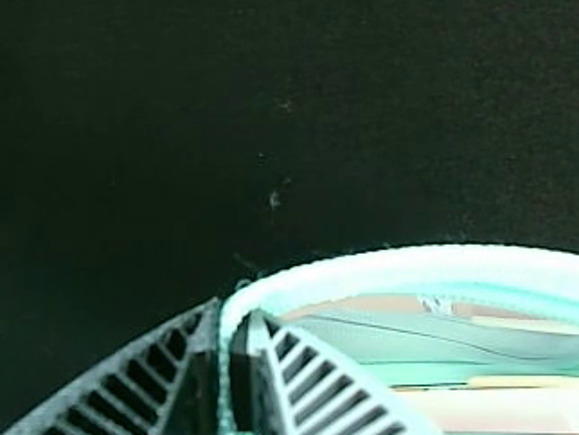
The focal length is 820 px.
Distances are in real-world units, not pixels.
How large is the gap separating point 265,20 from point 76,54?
6.6cm

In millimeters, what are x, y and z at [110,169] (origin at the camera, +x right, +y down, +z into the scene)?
(-60, -16, 272)

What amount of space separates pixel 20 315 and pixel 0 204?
37 mm

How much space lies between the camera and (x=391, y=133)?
0.28 meters

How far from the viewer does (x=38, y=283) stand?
0.27 metres

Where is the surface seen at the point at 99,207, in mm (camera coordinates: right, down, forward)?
(-63, -3, 270)

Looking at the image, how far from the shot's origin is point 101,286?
26.7cm

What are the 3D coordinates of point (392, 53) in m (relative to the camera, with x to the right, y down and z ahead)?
(0.037, -0.058, 0.288)

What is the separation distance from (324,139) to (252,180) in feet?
0.10

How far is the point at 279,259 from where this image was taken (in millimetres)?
274

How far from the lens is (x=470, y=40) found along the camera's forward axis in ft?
0.95

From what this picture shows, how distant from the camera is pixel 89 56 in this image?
0.904 ft

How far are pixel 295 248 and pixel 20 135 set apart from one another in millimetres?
99

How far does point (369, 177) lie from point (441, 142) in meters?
0.03

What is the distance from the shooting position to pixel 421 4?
291mm

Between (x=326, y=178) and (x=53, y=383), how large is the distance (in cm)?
11.2

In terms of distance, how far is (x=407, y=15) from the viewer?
0.950ft

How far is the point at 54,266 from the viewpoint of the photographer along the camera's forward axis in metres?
0.27
